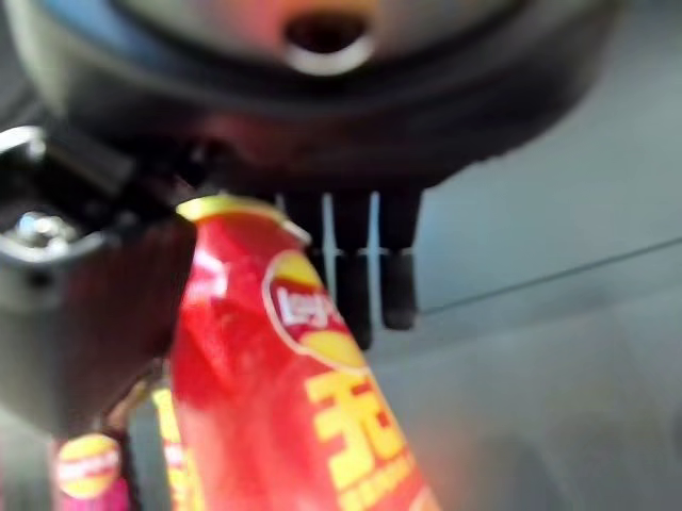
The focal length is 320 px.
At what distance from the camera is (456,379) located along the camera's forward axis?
0.991ft

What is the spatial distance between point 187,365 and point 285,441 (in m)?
0.03

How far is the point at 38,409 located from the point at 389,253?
11.5 centimetres

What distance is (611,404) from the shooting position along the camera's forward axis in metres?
0.25

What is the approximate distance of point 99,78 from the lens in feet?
0.14

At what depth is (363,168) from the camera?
0.07m

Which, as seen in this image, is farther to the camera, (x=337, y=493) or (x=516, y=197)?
(x=516, y=197)

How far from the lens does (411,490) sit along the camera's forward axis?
8.5 cm

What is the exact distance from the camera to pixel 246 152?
0.06 metres

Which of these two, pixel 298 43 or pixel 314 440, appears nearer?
pixel 298 43

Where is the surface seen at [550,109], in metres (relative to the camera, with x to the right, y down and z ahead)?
(0.037, -0.028, 0.057)

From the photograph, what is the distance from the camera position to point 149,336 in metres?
0.08

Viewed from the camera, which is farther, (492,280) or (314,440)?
(492,280)

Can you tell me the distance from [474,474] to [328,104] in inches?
13.26

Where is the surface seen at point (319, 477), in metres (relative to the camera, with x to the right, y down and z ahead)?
(-0.005, 0.048, 0.073)

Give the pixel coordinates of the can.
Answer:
[308, 415]

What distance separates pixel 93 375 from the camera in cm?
7.1

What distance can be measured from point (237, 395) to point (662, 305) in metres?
0.32
